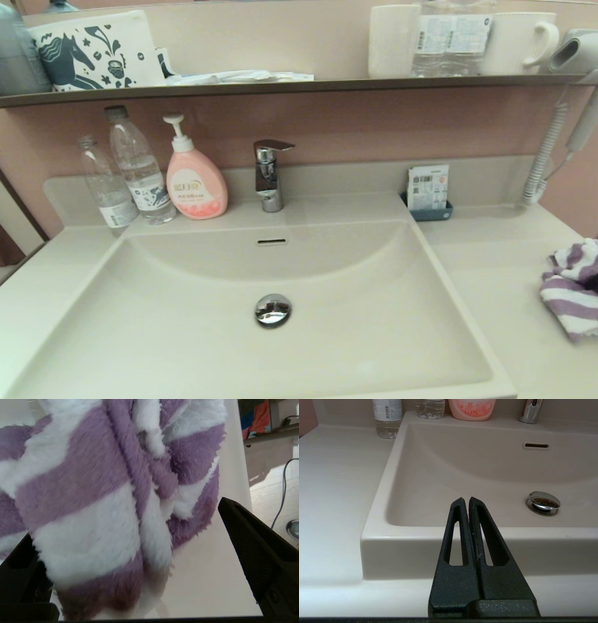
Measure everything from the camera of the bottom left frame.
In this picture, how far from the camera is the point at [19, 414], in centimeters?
about 11.2 cm
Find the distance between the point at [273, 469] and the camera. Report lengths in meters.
about 1.060 m
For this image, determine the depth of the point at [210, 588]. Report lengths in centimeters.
about 17.9 cm
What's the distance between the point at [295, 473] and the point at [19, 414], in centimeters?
about 129.1 cm
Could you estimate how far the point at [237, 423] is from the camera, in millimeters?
about 171 mm
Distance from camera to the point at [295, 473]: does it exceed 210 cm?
no
